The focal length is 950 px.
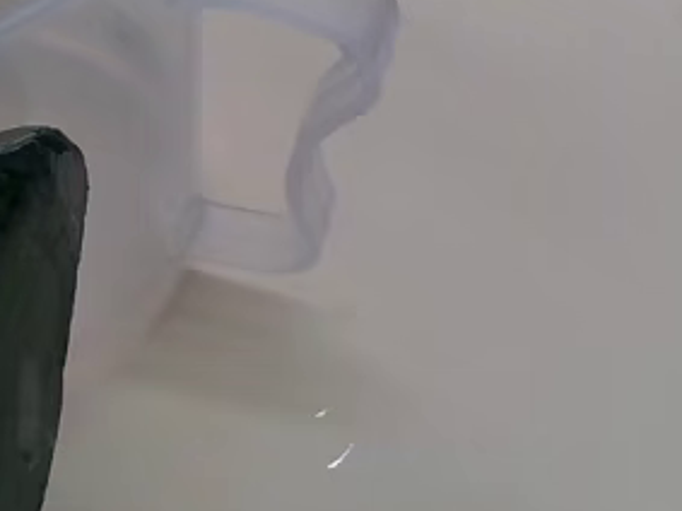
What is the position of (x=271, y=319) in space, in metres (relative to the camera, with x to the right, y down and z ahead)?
(-0.013, 0.012, 0.186)

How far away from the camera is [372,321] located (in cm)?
18.6

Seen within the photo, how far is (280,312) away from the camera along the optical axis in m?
0.186

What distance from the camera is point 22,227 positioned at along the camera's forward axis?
7.8cm

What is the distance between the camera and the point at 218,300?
186 millimetres

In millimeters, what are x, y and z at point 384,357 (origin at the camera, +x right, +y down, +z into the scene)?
(8, 19, 185)

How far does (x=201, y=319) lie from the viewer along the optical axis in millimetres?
185

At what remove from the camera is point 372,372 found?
184 mm

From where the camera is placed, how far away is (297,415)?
18.1cm

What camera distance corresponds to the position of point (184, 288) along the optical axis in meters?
0.186
